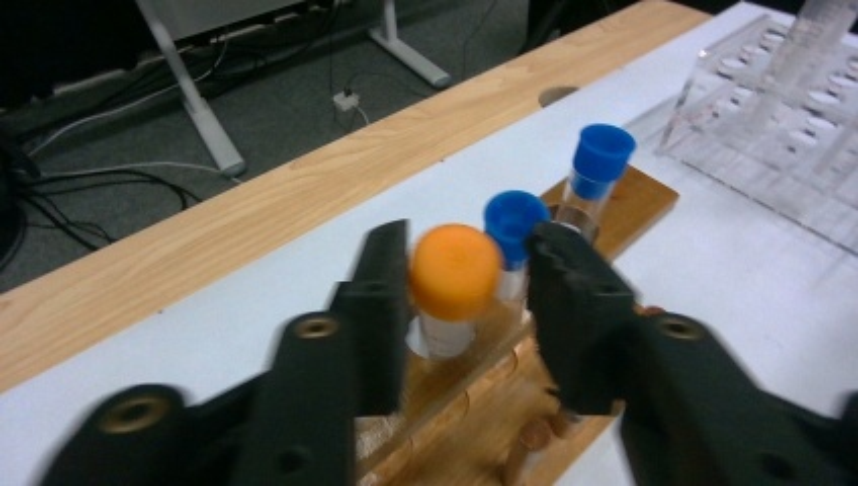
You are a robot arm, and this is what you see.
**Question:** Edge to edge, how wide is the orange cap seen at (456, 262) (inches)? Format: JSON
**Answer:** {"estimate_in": 0.8}

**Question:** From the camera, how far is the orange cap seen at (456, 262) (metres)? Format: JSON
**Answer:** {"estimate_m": 0.093}

